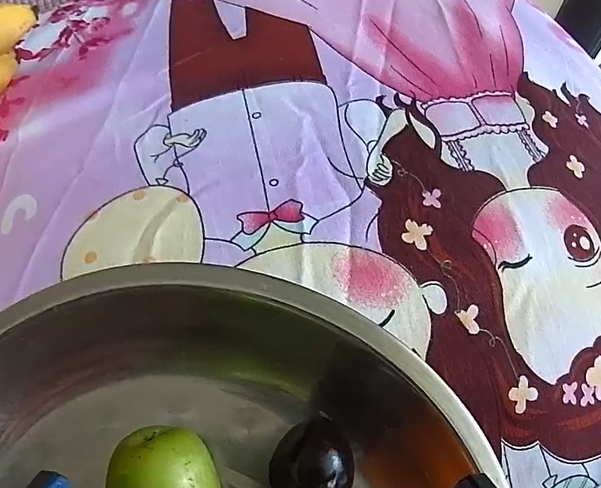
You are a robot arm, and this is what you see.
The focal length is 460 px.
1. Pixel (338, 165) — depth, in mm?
204 millimetres
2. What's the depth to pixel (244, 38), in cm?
24.8 centimetres
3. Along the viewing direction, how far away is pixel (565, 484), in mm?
144 millimetres
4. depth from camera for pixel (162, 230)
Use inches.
7.1 inches
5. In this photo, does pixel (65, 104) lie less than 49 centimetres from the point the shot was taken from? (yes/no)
yes
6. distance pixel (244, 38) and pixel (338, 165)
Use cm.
10.6 centimetres
